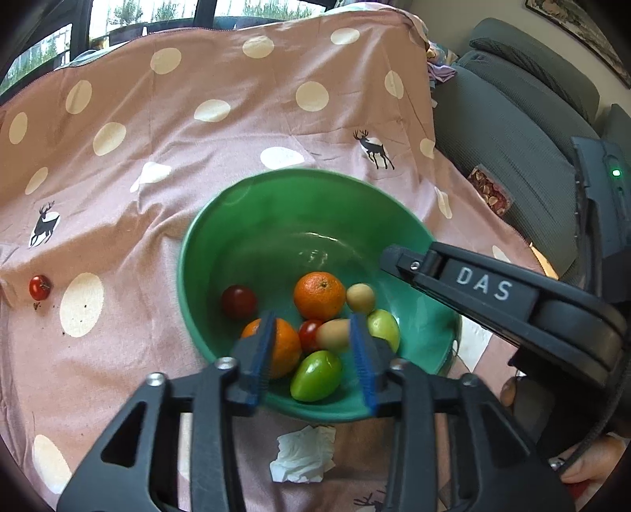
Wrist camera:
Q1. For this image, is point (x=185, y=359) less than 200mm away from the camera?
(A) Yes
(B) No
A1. A

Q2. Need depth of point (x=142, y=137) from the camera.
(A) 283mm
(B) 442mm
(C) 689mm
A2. A

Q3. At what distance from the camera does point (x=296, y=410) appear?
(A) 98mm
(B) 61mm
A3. A

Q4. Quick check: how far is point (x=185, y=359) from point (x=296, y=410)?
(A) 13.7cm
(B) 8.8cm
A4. B

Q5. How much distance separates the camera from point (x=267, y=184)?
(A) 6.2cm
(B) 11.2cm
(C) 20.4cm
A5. C

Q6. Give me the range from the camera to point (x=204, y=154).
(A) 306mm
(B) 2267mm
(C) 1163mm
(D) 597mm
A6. A

